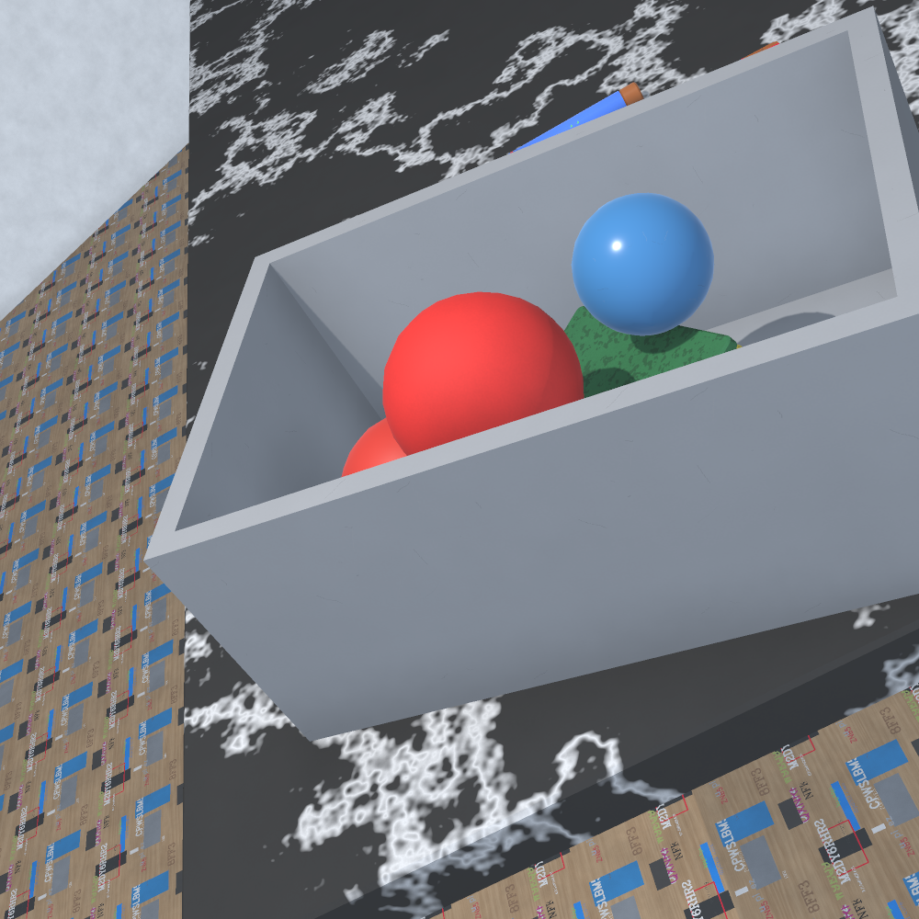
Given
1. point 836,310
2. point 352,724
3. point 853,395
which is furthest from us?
point 836,310

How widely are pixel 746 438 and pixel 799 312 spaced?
0.657 ft

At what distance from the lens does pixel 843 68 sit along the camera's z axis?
58.4 cm

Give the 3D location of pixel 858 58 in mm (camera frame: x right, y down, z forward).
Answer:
(153, -154, 554)

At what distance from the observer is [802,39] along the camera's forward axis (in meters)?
0.585

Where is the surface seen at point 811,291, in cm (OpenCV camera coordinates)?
(16.0, -7.6, 65.9)

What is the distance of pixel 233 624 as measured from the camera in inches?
22.38

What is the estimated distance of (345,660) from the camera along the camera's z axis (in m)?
0.576

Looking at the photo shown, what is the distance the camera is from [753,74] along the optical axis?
59.0 cm

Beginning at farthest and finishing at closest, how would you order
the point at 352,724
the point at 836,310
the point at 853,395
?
the point at 836,310 > the point at 352,724 > the point at 853,395

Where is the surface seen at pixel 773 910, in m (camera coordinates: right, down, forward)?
(0.330, 0.474, 1.520)

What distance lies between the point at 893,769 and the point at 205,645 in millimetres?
1079

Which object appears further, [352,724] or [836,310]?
[836,310]

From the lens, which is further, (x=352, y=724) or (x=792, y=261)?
(x=792, y=261)

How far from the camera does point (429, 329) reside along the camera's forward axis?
54.5 centimetres

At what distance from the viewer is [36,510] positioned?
2.961 metres

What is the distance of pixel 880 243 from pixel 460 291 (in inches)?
7.51

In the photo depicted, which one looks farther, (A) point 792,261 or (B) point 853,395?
(A) point 792,261

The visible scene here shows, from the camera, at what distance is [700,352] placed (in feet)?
1.852

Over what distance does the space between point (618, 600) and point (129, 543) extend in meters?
2.259

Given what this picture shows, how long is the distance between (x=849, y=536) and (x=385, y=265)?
0.270m

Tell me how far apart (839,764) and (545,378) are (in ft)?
3.925

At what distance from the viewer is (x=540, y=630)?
55.1 cm
